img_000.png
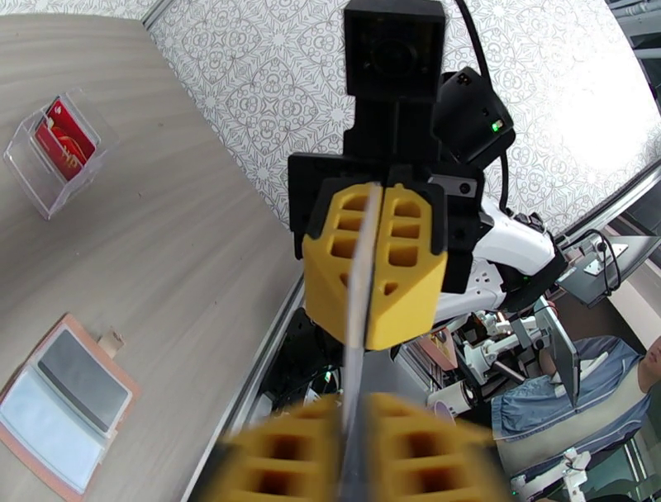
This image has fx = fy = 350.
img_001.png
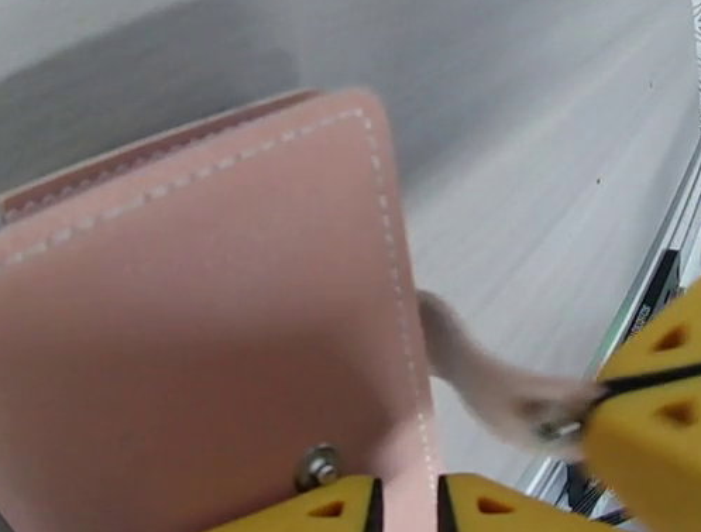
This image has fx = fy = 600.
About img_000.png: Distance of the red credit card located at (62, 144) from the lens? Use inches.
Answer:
Roughly 10.8 inches.
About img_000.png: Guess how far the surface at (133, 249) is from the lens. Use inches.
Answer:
The depth is 14.6 inches.
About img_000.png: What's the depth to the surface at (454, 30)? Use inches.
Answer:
22.3 inches from the camera.
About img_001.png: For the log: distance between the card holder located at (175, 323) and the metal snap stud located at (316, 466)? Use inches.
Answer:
It comes to 1.3 inches.
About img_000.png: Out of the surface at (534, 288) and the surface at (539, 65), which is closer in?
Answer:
The surface at (534, 288) is nearer the lens.
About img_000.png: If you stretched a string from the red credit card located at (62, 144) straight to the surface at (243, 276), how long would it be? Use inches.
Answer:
I'd say 13.9 inches.
